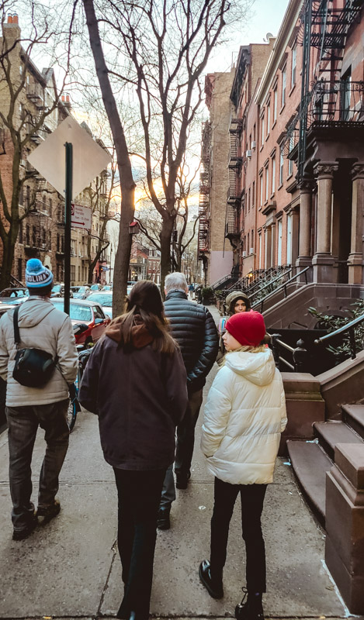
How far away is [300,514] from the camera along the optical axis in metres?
3.87

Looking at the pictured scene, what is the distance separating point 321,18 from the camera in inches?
533

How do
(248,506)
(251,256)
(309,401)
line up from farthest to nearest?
(251,256), (309,401), (248,506)

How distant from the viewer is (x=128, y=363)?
2438 millimetres

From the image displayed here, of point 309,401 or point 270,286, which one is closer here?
point 309,401

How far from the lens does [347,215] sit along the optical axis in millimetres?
14055

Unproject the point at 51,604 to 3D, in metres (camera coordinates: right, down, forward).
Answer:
(-0.81, 1.82, 2.78)

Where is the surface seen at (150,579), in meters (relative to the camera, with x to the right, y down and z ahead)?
(-0.18, 1.52, 2.53)

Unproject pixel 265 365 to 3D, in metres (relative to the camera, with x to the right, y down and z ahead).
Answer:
(0.47, 0.32, 2.56)

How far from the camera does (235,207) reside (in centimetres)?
3953

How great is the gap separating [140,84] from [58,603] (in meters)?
13.5

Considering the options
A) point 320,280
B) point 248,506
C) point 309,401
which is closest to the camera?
point 248,506

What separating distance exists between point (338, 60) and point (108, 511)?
47.0 ft

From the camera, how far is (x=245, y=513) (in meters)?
2.62

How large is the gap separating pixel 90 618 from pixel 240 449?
136 cm

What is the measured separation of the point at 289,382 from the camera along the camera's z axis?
5156 millimetres

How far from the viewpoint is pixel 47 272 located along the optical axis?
3.71 meters

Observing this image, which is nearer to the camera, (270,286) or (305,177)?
(305,177)

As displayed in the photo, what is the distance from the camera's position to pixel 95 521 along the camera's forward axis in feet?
12.3

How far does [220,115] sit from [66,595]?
50.0 m

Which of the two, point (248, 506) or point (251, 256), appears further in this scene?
point (251, 256)

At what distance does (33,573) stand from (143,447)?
4.78 feet

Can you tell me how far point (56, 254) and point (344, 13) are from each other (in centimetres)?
4287
